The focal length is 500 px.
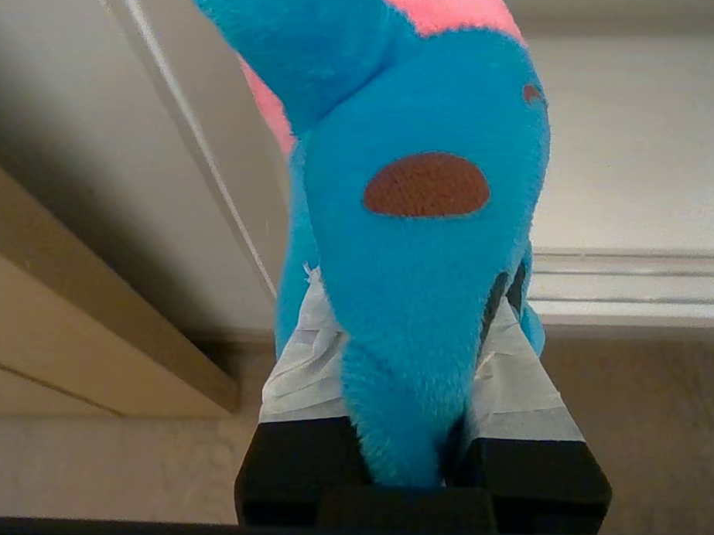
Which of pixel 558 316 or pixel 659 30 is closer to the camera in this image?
pixel 558 316

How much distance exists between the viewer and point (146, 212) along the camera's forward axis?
0.419m

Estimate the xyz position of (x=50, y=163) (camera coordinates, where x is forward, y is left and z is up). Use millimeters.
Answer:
(363, 224, 76)

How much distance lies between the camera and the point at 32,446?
0.666m

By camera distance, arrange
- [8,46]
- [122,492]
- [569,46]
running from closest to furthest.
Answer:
[8,46] → [122,492] → [569,46]

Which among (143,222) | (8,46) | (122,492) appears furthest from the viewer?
(122,492)

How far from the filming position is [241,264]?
509 mm

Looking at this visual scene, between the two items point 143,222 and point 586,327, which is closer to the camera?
point 143,222

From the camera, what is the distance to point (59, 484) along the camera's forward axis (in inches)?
25.33

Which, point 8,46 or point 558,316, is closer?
point 8,46

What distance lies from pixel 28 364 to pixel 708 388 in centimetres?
79.5

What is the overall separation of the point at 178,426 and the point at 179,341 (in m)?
0.242

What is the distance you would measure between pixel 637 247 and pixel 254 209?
1.753 ft

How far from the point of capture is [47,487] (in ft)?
2.107

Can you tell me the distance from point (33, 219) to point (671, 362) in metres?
0.744

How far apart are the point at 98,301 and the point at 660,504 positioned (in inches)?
25.95

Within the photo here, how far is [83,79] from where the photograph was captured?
0.296m

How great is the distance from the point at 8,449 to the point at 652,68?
112.1cm

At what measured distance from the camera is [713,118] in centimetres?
76.6

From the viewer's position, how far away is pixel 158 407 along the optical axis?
60.8 centimetres

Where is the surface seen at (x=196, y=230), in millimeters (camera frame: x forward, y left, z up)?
(448, 143, 34)

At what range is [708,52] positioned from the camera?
2.706 feet

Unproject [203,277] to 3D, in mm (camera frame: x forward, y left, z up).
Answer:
(527, 162, -10)
